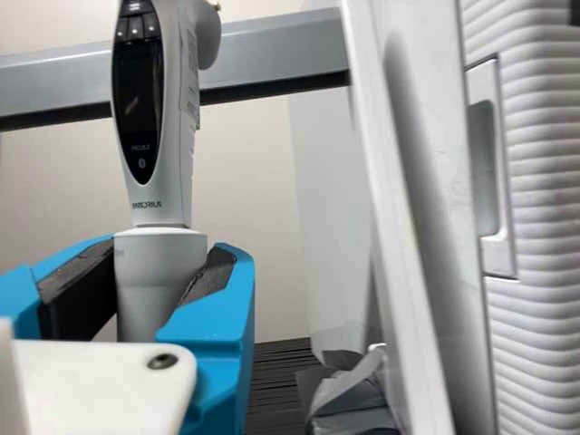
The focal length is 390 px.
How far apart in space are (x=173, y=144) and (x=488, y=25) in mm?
171

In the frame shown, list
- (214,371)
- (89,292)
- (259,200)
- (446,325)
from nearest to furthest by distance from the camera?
(214,371), (89,292), (446,325), (259,200)

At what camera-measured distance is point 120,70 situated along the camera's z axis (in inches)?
4.15

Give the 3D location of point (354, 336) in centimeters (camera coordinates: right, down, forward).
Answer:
(6.5, 11.9, 39.8)

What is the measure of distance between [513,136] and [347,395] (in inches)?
7.74

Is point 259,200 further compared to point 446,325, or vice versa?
point 259,200

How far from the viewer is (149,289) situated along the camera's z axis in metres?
0.109

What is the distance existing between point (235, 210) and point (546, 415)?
2.245 feet

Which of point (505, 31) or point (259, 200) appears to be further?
point (259, 200)

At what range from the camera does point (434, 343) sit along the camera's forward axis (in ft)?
0.678

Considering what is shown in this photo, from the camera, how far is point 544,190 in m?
0.187

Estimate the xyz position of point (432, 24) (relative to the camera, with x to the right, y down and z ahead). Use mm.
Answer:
(83, -113, 232)

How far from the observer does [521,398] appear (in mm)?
209

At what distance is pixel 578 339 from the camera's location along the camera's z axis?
0.624ft

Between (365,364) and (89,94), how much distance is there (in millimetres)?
264

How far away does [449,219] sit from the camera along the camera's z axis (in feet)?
0.779

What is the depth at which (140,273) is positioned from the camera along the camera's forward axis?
4.28 inches

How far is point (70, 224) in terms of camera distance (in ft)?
2.783

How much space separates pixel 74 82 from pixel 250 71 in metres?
0.114

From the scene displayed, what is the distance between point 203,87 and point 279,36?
0.058m

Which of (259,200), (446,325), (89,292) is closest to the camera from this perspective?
(89,292)

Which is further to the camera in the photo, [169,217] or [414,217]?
[414,217]

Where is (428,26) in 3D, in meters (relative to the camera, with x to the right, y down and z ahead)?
(0.082, -0.113, 0.236)
